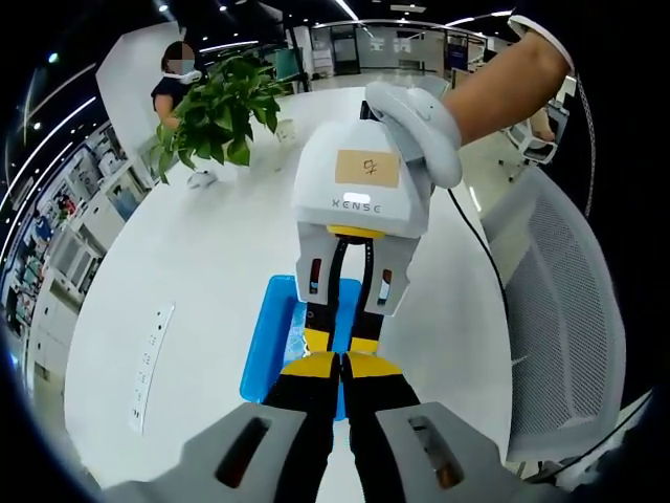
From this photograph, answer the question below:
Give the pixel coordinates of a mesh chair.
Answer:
(565, 313)

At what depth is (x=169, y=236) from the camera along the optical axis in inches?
18.24

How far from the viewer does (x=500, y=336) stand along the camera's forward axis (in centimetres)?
23.7

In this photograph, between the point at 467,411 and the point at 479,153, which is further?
the point at 479,153

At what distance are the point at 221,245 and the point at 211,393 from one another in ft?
0.943

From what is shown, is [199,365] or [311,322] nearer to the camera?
[311,322]

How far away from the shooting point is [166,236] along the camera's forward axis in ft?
1.524

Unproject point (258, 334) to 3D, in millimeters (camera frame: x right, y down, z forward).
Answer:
(-98, 99, 240)

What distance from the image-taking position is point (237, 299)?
0.330 meters

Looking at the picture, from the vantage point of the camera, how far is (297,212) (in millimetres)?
96

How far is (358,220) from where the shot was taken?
3.59 inches

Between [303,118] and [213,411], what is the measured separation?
3.386 ft

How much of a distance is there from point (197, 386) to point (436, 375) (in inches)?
13.42

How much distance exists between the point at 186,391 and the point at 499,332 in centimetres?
47.9

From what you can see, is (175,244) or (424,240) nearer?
(424,240)

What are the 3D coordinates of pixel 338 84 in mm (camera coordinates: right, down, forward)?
(-25, -3579, 3729)

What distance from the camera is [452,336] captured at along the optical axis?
255mm

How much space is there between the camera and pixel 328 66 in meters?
4.292
